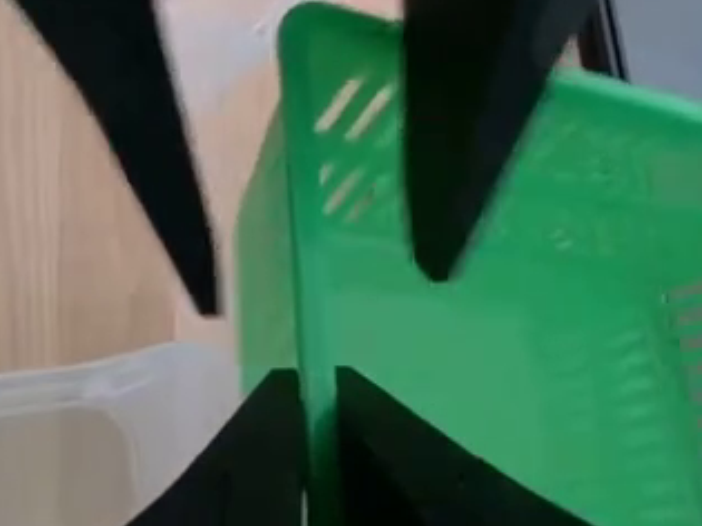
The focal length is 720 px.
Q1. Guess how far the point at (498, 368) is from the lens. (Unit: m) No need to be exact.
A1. That's 0.18 m.

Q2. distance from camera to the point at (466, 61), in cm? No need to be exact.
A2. 11 cm.

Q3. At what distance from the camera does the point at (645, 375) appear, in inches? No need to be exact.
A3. Close to 8 in.

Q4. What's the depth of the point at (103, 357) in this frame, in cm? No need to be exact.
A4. It's about 26 cm away.

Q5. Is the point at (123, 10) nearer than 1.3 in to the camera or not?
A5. No

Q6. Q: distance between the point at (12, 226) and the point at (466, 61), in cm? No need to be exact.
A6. 20 cm

